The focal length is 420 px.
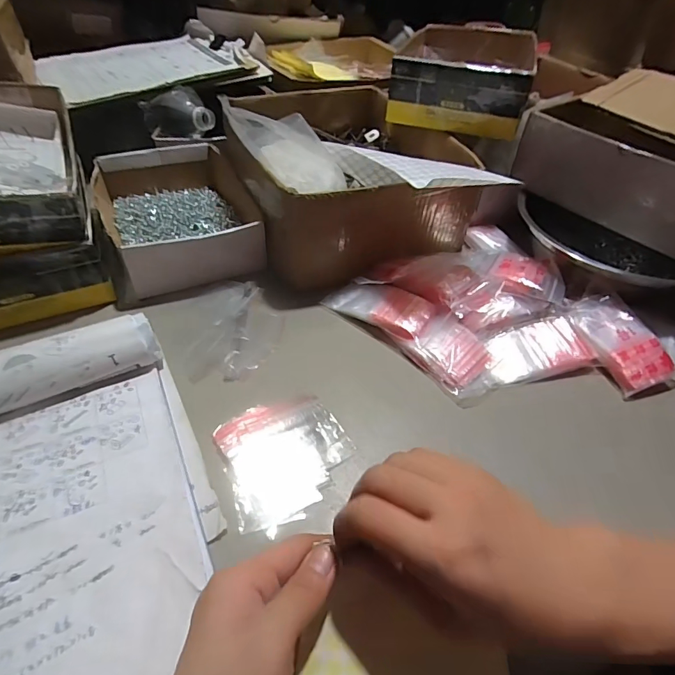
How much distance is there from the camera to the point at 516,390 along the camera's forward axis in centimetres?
40.9

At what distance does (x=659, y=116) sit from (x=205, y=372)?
62.2 cm

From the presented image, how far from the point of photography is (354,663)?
0.773 ft

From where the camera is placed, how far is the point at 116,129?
0.62m

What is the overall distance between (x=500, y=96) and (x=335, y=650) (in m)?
0.59

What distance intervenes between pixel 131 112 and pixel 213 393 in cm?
50.0

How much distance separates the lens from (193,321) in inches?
17.32

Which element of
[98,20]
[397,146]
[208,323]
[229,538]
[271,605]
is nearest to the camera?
[271,605]

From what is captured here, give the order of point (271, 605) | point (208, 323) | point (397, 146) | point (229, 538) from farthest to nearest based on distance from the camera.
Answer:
point (397, 146), point (208, 323), point (229, 538), point (271, 605)

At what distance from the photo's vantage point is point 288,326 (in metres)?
0.45

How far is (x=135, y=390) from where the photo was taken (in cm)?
37.1

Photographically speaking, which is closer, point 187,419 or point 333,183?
point 187,419

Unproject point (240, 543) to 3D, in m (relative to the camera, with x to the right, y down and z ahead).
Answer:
(-0.069, 0.145, 0.295)

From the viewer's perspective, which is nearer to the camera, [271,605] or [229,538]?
[271,605]

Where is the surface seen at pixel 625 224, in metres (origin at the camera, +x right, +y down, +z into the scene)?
(0.345, -0.136, 0.500)

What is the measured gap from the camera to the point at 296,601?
0.682 feet

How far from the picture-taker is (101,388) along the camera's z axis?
37.2cm

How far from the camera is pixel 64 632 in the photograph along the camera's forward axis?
25.4cm

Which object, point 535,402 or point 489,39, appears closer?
point 535,402

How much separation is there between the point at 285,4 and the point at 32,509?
1058 mm

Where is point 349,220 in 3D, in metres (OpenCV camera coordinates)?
(0.014, -0.133, 0.474)

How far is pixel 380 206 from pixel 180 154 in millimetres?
346

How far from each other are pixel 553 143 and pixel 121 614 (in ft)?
2.07
